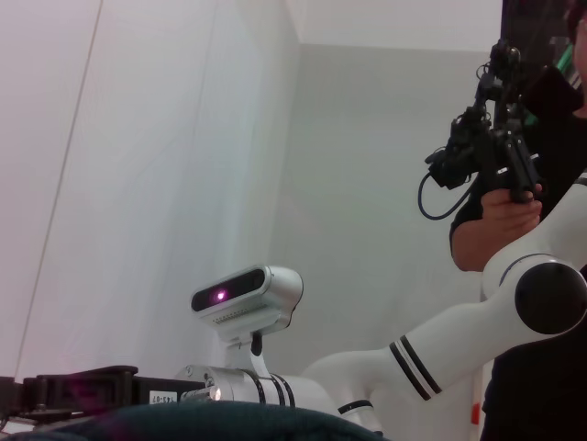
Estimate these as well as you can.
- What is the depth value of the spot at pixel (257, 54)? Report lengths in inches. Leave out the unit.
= 50
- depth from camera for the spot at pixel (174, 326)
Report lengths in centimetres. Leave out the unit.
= 104
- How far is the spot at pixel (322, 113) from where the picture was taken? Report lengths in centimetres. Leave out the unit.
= 159
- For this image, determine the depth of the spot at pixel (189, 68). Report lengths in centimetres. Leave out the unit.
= 97
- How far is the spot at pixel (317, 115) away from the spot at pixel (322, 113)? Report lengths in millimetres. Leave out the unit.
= 14
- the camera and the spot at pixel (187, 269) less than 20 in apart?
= No
